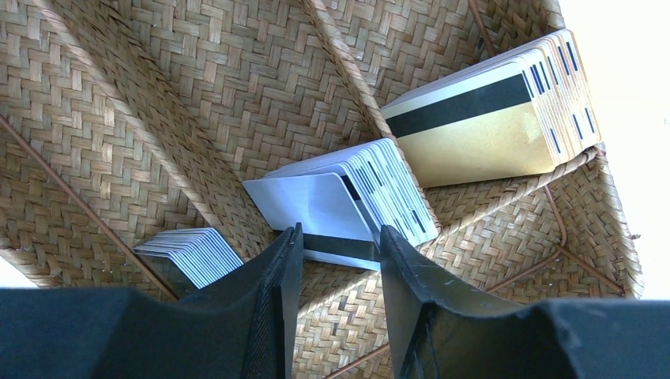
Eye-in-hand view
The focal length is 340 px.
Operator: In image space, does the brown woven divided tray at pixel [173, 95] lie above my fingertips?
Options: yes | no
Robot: yes
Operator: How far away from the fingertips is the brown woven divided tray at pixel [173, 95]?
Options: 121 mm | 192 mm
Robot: 121 mm
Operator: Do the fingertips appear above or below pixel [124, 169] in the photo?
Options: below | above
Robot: below
